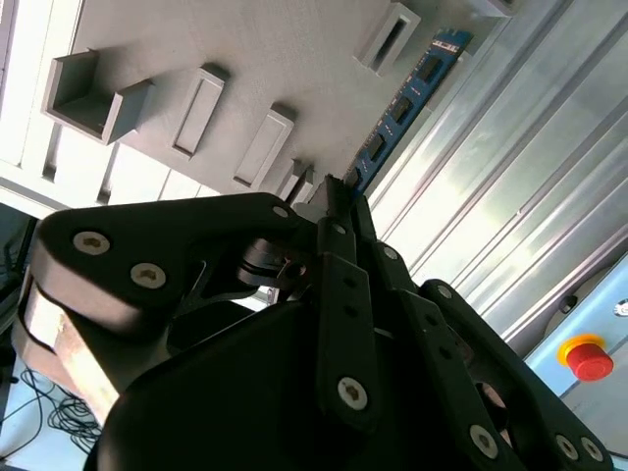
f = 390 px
<question>What's the depth to the surface at (26, 153)?</question>
<answer>27.1 centimetres</answer>
<question>Estimate how far the surface at (49, 300) lies from the surface at (405, 272) in the physical scene.</question>
<answer>9.6 centimetres</answer>
<question>What distance is the surface at (132, 109) from the camera at?</question>
<answer>23.1 centimetres</answer>
